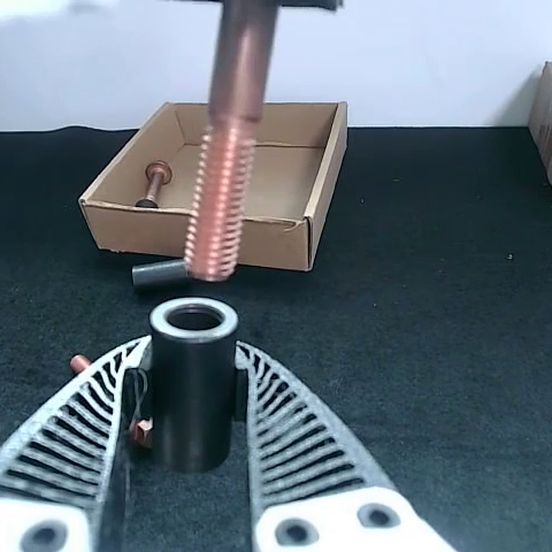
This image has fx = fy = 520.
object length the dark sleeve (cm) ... 4
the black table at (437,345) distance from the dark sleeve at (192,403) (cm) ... 19
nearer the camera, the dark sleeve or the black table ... dark sleeve
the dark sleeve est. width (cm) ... 2
